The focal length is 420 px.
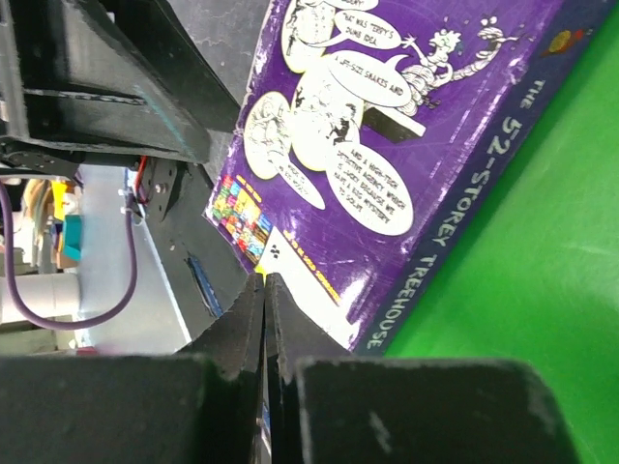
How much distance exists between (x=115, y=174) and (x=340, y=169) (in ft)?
1.48

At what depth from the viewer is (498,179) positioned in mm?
139

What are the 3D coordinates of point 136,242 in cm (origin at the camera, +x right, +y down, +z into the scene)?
(-19.6, 1.2, 45.8)

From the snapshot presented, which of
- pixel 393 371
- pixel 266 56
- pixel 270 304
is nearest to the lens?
pixel 393 371

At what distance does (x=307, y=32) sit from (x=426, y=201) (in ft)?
0.33

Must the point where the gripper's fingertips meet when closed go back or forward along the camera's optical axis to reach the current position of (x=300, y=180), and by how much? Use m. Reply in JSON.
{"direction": "forward", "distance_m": 0.039}

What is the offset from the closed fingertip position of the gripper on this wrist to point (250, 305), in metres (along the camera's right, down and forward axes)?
(0.001, 0.002, -0.042)

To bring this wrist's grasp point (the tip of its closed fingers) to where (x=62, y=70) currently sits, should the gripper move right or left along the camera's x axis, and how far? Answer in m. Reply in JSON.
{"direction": "left", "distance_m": 0.091}

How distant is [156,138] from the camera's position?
7.20 inches

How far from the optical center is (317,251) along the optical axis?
0.18 meters

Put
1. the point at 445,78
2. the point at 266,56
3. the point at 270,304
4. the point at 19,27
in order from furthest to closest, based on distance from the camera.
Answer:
1. the point at 266,56
2. the point at 19,27
3. the point at 445,78
4. the point at 270,304

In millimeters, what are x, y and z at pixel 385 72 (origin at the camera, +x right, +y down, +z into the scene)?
(26, -56, 149)

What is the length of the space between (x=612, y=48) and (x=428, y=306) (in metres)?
0.09

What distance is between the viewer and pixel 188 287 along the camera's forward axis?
348 mm

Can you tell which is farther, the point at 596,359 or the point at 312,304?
the point at 312,304

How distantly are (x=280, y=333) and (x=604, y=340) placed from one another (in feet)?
0.28

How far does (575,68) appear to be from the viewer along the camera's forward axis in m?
0.12

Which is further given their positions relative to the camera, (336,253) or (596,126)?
(336,253)

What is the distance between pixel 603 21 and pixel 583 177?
0.130 ft

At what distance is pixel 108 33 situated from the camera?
0.16m

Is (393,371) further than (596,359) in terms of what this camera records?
No

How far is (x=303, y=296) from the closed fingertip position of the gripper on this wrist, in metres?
0.04

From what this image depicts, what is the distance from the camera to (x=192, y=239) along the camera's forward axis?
1.114ft

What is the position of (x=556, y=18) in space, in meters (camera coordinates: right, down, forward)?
(0.060, -0.052, 0.109)

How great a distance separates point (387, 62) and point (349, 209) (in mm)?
54

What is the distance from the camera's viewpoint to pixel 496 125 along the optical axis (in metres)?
0.12

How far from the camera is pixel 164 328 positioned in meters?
0.39
